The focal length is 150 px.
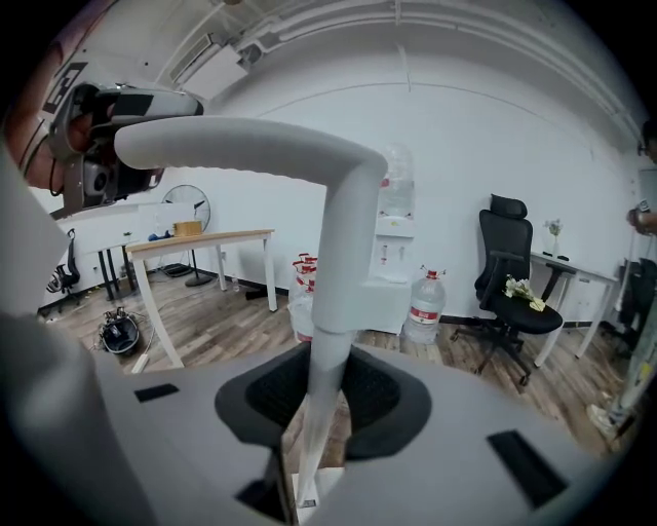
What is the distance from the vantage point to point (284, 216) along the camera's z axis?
1.468 m

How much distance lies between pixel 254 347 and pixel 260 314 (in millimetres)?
424

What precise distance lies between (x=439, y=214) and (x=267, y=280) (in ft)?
4.953

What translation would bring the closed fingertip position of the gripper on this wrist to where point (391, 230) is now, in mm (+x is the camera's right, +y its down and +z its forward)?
(409, -278, 808)

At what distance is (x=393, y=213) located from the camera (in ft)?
3.136

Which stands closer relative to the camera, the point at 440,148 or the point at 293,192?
the point at 440,148

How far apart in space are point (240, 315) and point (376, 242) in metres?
1.292

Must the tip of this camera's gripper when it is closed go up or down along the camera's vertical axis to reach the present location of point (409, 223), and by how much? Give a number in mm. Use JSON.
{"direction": "up", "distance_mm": 319}

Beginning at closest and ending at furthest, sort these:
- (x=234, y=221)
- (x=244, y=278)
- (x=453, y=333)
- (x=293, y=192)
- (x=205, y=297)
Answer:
(x=453, y=333) < (x=293, y=192) < (x=205, y=297) < (x=234, y=221) < (x=244, y=278)

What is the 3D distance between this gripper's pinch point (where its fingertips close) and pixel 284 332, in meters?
1.141

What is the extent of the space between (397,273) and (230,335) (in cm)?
128.6

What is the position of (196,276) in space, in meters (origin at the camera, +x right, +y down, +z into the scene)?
(-1.987, 0.155, 1.950)

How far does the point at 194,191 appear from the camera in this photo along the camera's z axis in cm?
159.4

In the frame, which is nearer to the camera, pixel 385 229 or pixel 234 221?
pixel 385 229

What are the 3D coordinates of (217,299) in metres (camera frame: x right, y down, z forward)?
(-1.241, 0.369, 1.517)

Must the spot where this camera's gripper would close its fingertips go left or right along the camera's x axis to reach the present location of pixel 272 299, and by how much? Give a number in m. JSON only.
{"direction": "left", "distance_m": 0.489}

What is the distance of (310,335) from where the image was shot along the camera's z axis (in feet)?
2.373

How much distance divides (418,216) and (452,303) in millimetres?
803

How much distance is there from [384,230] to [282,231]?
3.308 feet

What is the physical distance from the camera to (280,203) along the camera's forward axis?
1.452 m

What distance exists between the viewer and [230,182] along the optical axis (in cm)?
162.6

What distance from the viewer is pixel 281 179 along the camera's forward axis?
54.53 inches

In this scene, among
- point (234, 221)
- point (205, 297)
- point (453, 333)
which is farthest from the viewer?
point (234, 221)

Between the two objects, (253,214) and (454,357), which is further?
(253,214)

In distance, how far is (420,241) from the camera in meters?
1.104

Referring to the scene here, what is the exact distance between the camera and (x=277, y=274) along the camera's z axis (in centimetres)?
167.6

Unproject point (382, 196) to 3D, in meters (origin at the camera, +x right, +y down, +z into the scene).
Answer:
(0.370, -0.470, 0.958)
